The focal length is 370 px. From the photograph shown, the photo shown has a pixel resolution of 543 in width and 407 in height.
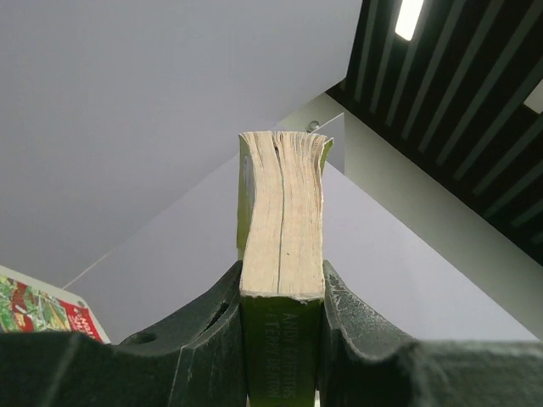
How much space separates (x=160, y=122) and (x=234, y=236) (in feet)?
1.051

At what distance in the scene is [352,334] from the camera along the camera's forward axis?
0.073 metres

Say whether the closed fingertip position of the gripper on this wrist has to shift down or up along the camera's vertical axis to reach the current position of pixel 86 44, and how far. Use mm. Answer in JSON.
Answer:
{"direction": "up", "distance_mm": 268}

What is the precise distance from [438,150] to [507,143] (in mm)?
548

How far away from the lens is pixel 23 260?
78.1 cm

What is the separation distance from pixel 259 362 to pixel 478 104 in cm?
239.0

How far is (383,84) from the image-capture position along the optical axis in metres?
2.620

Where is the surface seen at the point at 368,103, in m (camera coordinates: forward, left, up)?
(2.854, -0.777, 0.794)

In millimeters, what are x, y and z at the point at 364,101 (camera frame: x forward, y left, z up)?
(2878, -749, 820)

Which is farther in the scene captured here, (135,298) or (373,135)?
(373,135)

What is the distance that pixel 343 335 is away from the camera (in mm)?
72

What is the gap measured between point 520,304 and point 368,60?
1932 millimetres

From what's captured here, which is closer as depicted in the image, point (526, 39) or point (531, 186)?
point (526, 39)

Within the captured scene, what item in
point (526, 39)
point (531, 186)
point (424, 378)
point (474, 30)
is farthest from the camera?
point (531, 186)

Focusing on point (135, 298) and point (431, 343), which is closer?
point (431, 343)

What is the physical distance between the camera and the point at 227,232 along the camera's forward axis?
3.044 ft

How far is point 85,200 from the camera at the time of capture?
0.783 meters

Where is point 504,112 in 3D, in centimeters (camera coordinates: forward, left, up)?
(194.8, -132.2, 51.9)

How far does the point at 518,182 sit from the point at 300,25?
198.1cm

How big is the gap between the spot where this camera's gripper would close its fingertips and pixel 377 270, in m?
0.740

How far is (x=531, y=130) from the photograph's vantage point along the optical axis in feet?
6.130

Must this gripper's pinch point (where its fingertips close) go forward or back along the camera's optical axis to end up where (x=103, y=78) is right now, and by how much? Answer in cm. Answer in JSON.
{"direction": "forward", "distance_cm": 48.5}

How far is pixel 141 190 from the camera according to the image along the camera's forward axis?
874 millimetres

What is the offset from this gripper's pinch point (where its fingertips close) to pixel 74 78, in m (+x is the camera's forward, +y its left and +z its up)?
(0.453, 0.315, 0.223)

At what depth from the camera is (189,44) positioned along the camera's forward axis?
69.5 centimetres

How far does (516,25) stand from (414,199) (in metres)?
1.230

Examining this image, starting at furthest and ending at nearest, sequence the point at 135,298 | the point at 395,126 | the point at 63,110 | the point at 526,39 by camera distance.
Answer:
1. the point at 395,126
2. the point at 526,39
3. the point at 135,298
4. the point at 63,110
